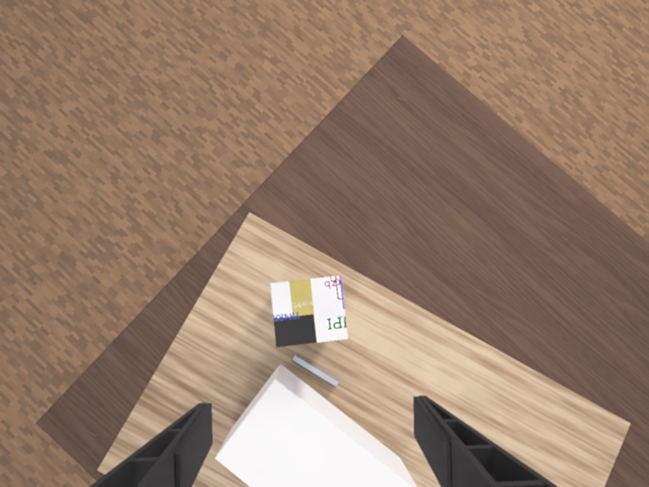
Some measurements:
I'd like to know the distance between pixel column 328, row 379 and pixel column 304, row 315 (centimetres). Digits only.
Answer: 11.5
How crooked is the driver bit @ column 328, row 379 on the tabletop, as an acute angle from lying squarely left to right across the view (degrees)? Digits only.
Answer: 31
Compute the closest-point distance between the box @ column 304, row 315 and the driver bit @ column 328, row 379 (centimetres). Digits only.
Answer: 1.8
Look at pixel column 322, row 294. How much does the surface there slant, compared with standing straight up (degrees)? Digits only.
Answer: 90
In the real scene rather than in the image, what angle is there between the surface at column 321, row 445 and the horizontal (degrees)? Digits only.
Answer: 0
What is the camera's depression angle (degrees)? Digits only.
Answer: 82
